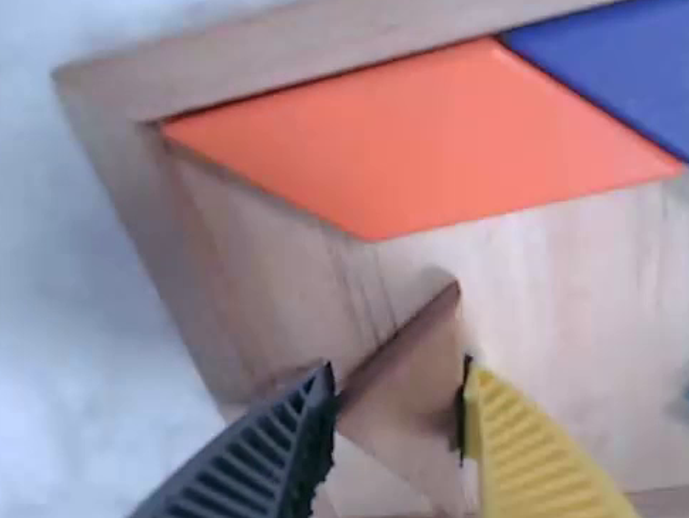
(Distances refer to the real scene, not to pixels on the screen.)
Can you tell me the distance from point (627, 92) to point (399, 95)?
0.032 meters

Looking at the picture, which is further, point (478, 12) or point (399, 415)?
point (399, 415)

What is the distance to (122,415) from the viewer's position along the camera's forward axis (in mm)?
139

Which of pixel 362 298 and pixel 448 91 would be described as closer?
pixel 448 91

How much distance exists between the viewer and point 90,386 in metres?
0.136

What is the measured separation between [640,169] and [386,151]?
38mm

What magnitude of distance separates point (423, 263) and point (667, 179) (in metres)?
0.043

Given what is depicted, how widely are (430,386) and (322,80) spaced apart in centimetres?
5.9

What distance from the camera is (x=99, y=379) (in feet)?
0.442

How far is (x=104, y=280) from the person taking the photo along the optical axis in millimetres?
123

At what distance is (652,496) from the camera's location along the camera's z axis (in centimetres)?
13.4

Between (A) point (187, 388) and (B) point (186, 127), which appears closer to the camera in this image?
(B) point (186, 127)

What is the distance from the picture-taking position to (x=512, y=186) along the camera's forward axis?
0.098 meters

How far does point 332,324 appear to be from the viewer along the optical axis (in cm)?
12.2

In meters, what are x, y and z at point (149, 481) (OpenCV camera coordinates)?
(-0.044, 0.051, 0.148)

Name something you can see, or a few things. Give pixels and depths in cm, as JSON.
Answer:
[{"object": "brown wooden triangle", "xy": [409, 406], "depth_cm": 12.0}]

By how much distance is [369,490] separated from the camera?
141 mm

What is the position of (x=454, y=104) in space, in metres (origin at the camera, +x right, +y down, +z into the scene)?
(0.016, -0.023, 0.093)
